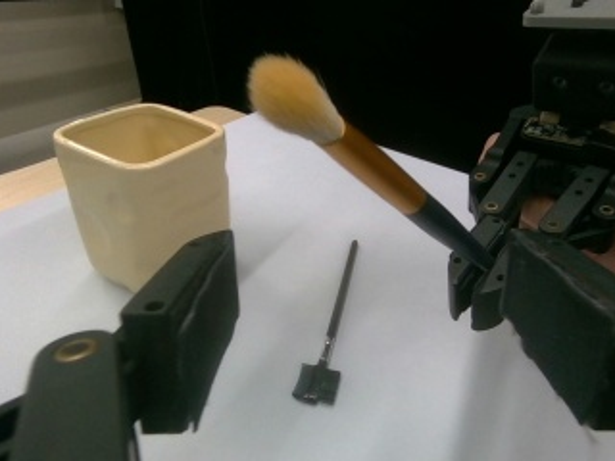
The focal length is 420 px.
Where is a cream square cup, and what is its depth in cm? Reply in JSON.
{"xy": [139, 152], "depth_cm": 30.9}
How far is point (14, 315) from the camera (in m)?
0.271
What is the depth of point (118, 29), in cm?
147.3
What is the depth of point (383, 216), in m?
0.418
